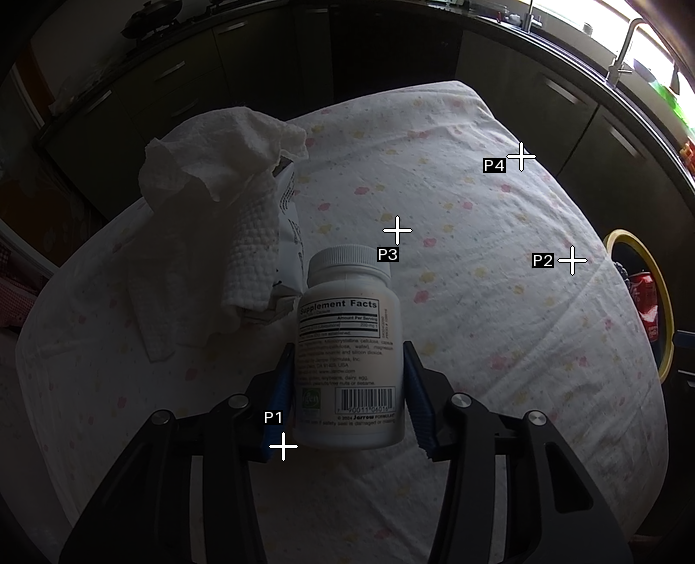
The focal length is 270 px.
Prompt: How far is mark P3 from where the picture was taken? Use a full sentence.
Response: From the lens, mark P3 is about 0.164 m away.

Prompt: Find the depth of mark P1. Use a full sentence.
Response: In this image, the depth of mark P1 is roughly 0.116 m.

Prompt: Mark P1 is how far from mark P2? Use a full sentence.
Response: The distance of mark P2 from mark P1 is about 0.237 m.

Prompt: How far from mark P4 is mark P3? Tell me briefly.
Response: Straight-line distance, mark P3 to mark P4: 0.173 m.

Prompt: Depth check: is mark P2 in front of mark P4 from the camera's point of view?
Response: Yes.

